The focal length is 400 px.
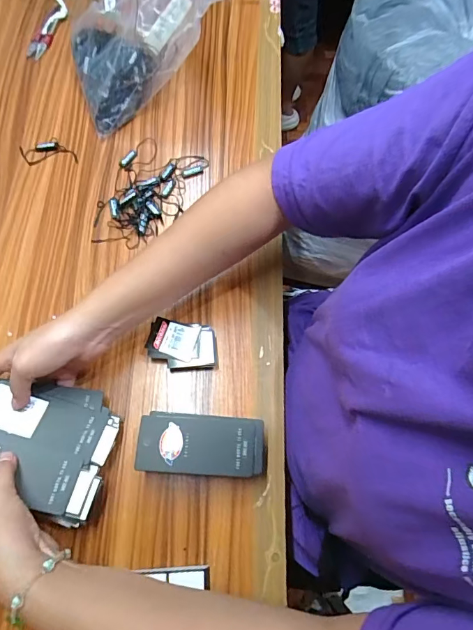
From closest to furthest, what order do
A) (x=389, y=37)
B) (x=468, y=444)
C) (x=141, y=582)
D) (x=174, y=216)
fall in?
(x=468, y=444) → (x=141, y=582) → (x=174, y=216) → (x=389, y=37)

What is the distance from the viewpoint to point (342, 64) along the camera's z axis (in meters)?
0.800

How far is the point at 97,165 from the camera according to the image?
20.64 inches

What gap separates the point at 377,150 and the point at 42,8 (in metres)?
0.621

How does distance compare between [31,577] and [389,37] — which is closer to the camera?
[31,577]

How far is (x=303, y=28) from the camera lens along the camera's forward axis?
126.7 cm

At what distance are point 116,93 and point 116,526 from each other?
0.515 metres

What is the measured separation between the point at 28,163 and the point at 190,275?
31.5cm

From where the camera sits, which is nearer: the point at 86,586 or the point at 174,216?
the point at 86,586

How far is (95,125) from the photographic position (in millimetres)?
540

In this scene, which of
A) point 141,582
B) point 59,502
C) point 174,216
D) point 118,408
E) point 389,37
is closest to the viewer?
point 141,582

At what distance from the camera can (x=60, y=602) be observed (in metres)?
0.262

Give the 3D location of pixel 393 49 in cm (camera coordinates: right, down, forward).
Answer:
(26.5, -44.9, 67.9)

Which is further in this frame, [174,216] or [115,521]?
[174,216]

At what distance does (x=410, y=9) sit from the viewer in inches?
28.05

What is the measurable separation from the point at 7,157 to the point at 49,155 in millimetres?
54

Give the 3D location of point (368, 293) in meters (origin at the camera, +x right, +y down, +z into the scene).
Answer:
(0.097, -0.016, 0.296)

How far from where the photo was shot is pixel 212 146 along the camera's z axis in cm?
54.1

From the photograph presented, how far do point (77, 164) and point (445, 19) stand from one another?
695 mm

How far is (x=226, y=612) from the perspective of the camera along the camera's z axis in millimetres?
278

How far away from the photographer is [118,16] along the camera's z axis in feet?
1.752

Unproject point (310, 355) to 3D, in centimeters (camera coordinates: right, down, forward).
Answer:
(7.8, 4.3, 42.4)

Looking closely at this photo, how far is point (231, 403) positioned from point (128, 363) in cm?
12.1
